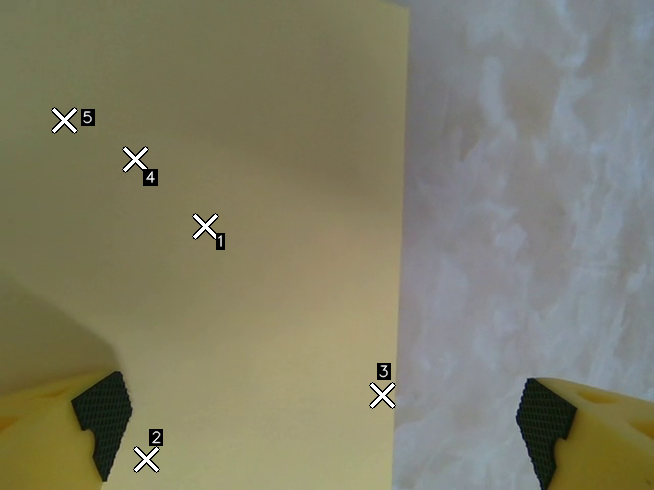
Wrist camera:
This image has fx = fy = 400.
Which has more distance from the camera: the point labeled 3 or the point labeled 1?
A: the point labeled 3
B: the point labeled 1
A: the point labeled 3
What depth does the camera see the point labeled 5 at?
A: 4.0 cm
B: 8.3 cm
B: 8.3 cm
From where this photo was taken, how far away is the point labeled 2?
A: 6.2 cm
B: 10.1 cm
B: 10.1 cm
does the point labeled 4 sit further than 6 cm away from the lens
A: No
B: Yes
B: Yes
